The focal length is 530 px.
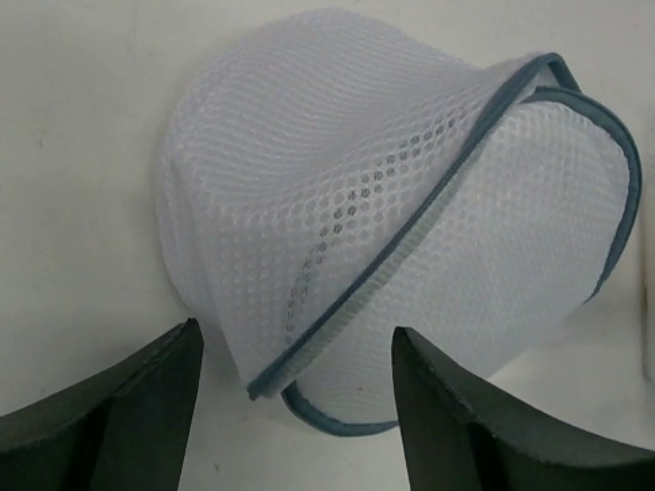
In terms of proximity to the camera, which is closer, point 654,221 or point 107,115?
point 107,115

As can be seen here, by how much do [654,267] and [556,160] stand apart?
14.50 inches

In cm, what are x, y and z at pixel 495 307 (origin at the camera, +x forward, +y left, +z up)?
(21.0, -6.7, -2.5)

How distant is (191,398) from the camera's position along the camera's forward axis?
0.14 meters

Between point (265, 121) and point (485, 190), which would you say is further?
point (265, 121)

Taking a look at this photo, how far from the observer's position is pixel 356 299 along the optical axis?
15.9 cm

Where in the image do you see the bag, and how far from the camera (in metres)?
(399,215), 0.158 metres

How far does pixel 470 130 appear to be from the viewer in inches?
6.32

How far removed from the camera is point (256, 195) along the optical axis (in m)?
0.18

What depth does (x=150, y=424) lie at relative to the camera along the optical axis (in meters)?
0.10

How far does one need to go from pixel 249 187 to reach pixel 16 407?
113 mm

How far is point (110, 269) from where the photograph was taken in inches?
8.00

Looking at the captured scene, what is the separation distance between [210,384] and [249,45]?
15.3 centimetres

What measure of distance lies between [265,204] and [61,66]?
0.10 metres

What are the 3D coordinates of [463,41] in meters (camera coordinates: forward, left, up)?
(0.350, -0.088, 0.132)

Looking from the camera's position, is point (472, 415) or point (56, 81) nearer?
point (472, 415)

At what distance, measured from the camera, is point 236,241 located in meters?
0.17

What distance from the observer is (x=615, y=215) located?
0.22m
